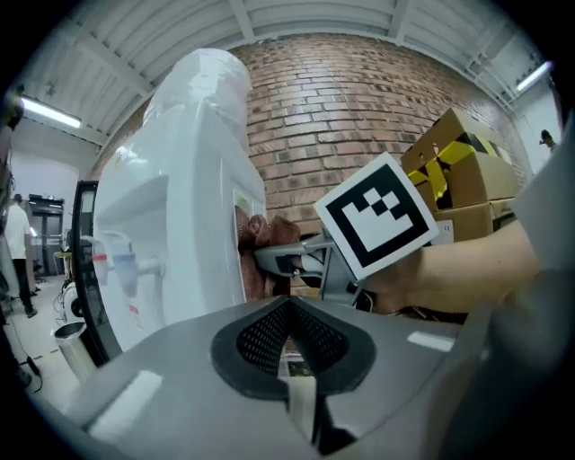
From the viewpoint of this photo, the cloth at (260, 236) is 18 centimetres away.
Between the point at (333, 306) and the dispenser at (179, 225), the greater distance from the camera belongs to the dispenser at (179, 225).
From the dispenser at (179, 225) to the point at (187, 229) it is 1 centimetre.
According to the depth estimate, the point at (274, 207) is 50 centimetres from the camera.
